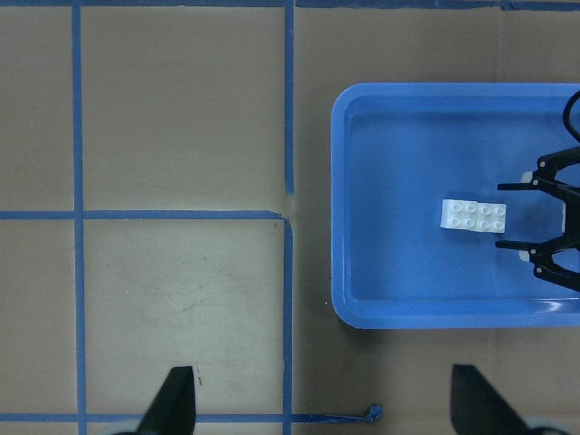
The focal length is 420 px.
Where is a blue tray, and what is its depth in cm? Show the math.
Location: (415, 145)
Edge pixels: (455, 83), (455, 326)
Size in pixels = 326 - 83 = 243 px
Physical size ≈ 26.2 cm
Depth = focal length × physical size / size in pixels = 420 × 26.2 / 243 = 45.3 cm
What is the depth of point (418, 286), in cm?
48.8
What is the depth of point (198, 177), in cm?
48.1
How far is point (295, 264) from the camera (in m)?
0.486
